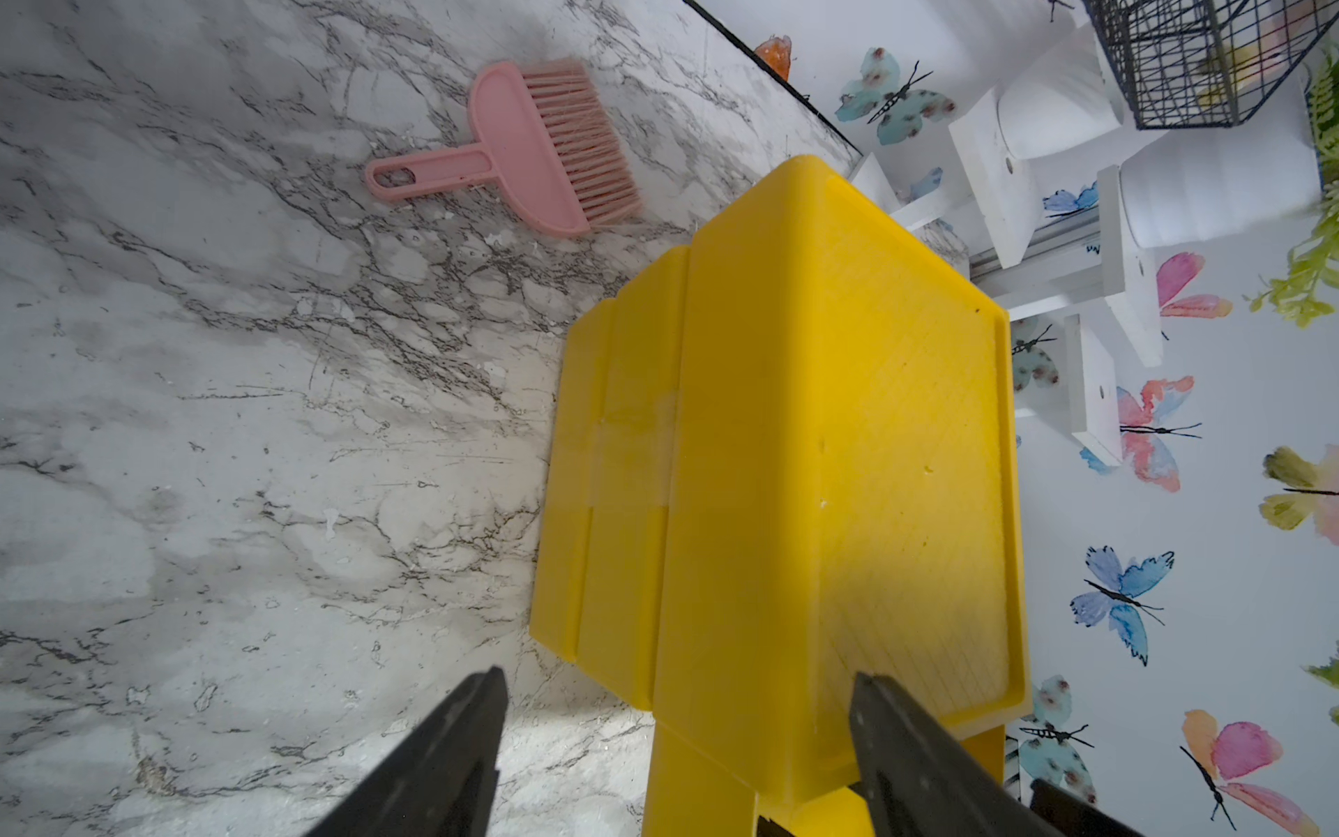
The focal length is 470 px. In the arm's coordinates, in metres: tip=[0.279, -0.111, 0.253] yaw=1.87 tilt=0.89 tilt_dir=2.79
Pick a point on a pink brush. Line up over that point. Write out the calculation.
Pink brush: at (521, 152)
Spot straight below the gripper: (439, 583)
Offset right in the image ≈ 0.026 m
Offset up in the image ≈ 0.277 m
Image right, in the arm's axes = (cos(yaw), sin(yaw)) = (cos(1.87), sin(1.87)) = (-0.295, 0.956)
Image up, in the arm's axes = (-sin(yaw), cos(yaw)) = (-0.956, -0.295)
Move = offset right * image right + offset up * image up = 0.026 * (-0.295, 0.956) + 0.277 * (-0.956, -0.295) = (-0.272, -0.057) m
Target = tip + move = (0.279, -0.111) + (-0.272, -0.057) = (0.007, -0.168) m
Distance to move = sqrt((-0.272)^2 + (-0.057)^2) = 0.278 m
Lined up to begin with (within 0.02 m)? 0.278 >= 0.02, so no
